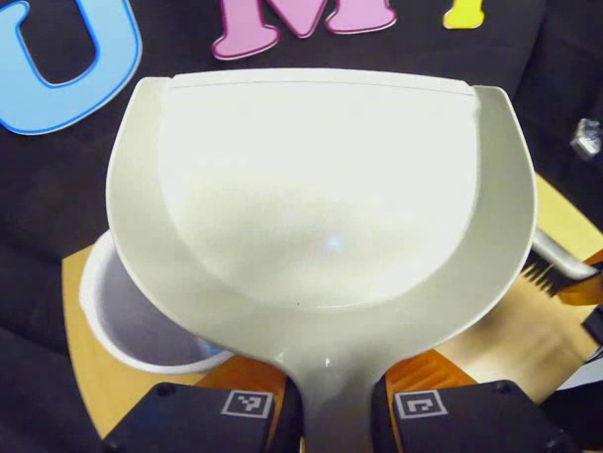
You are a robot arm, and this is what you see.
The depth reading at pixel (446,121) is 14.7 cm.
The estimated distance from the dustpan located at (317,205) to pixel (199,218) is 5.9 cm.
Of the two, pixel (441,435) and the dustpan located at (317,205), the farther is the dustpan located at (317,205).
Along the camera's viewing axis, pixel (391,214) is 15.0 cm out.
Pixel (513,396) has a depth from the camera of 6.2 cm.
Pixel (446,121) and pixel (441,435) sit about 15.9 cm from each other.
